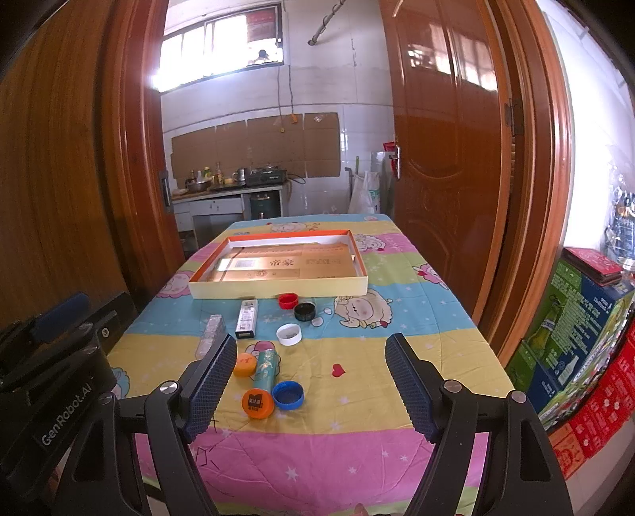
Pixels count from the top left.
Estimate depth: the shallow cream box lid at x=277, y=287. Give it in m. about 0.378m
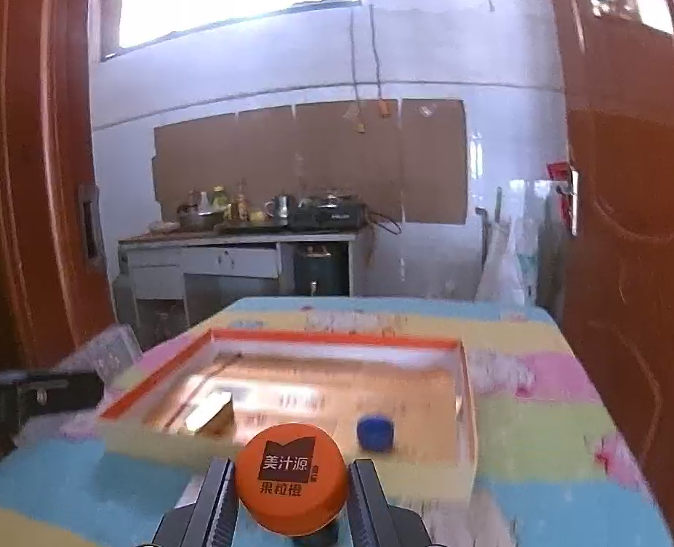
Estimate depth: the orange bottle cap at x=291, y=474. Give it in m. about 0.104m
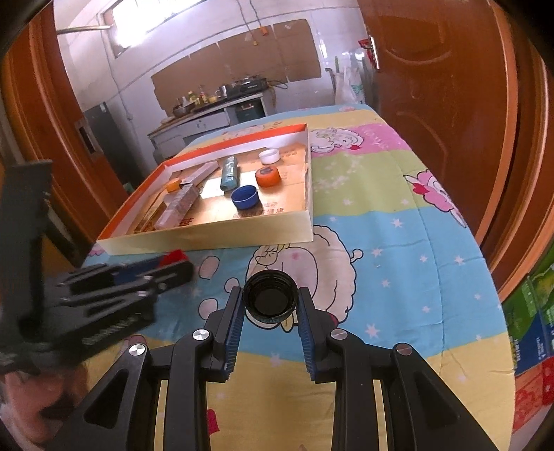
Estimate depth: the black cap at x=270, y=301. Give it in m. about 0.113m
